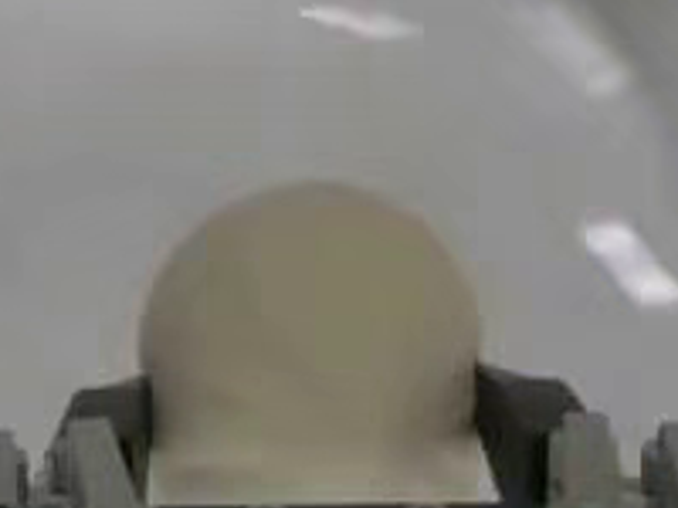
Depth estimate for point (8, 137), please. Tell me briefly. Around 13.0 inches.
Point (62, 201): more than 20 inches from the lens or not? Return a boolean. false
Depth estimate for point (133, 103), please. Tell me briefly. Its depth is about 13.4 inches.
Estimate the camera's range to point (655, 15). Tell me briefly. It's roughly 16.1 inches from the lens.
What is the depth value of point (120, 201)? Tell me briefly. About 13.5 inches.
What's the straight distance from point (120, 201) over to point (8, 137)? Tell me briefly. Best guess: 1.6 inches.
